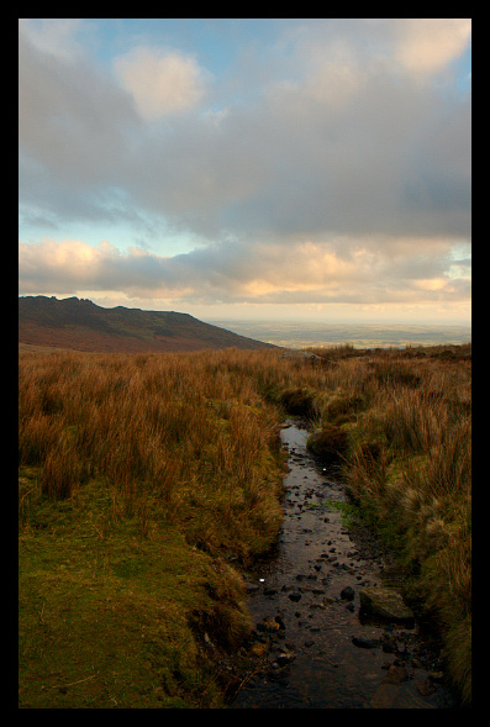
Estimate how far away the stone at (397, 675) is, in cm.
274.8
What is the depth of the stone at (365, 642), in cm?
309.2
